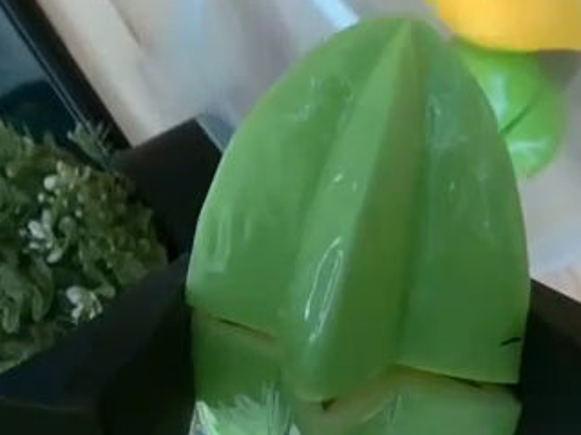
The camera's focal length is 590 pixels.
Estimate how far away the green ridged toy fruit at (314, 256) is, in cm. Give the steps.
Actual span ≈ 4.6 cm
Opposite edges: (192, 256), (525, 256)
Span in the image = 525 - 192 = 333 px
Depth = focal length * actual span / span in the image = 590 * 4.6 / 333 = 8.2 cm
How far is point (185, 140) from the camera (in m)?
0.333
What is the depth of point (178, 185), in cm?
30.7
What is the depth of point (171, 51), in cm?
35.4
